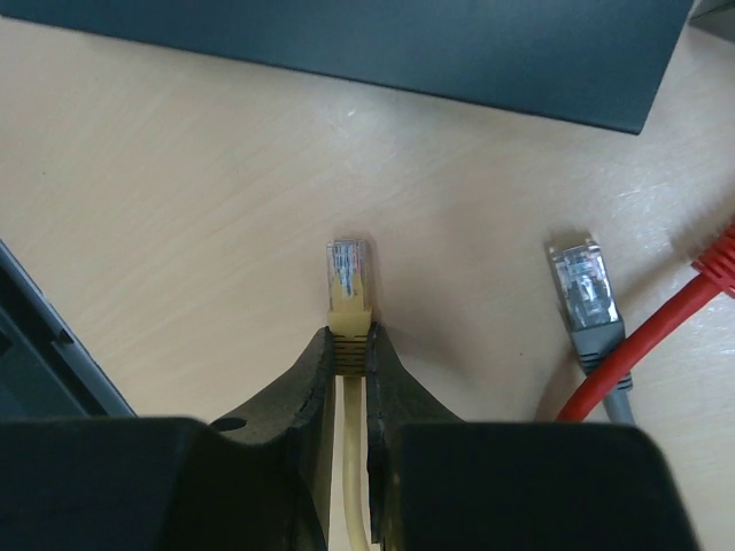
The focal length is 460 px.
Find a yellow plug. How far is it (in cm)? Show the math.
Pixel: (350, 310)
Edges: (330, 308), (371, 308)
Size in the image = 371 - 330 = 41 px
Physical size ~ 1.2 cm
Distance from the camera = focal length * physical size / size in the image = 460 * 1.2 / 41 = 13.5 cm
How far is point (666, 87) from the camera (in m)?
0.101
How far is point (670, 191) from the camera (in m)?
0.109
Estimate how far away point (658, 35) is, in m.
0.079
